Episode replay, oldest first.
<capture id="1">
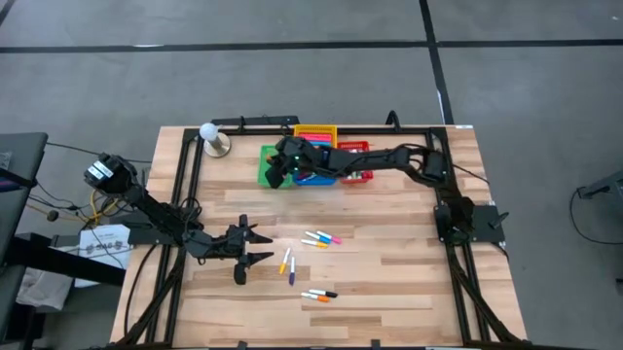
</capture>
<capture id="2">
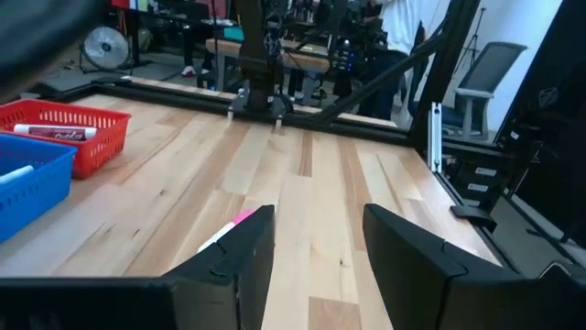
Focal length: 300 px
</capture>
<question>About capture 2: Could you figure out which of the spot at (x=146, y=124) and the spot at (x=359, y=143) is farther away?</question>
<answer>The spot at (x=359, y=143).</answer>
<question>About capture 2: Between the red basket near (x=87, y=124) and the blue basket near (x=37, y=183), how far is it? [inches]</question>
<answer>Around 7.0 inches.</answer>
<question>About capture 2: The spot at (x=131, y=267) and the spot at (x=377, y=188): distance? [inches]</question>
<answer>Around 13.8 inches.</answer>
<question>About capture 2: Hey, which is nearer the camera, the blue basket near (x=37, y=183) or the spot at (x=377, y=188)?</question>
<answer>The blue basket near (x=37, y=183).</answer>
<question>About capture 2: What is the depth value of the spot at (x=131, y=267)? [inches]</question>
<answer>Around 10.4 inches.</answer>
